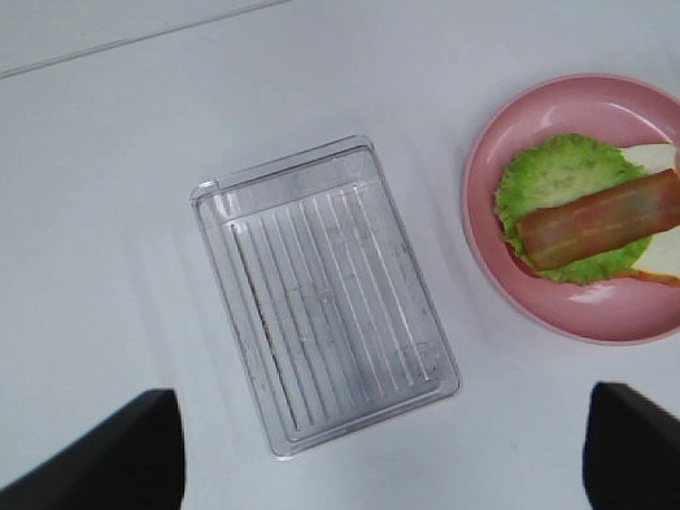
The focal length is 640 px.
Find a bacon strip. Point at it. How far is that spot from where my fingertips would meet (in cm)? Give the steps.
Where the fingertips would meet: at (382, 430), depth ~ 12.1 cm
Bacon strip: at (600, 222), depth ~ 46.5 cm
Ahead = object depth - fingertip depth = 46.5 - 12.1 = 34.4 cm
Right of the fingertips ~ 15.7 cm
Down from the fingertips ~ -6.0 cm
Total distance = sqrt(ahead**2 + right**2 + down**2) = sqrt(34.4**2 + 15.7**2 + (-6.0)**2) = 38.3 cm
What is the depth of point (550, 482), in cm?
45.8
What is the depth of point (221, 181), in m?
0.49
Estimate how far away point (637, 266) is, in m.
0.47
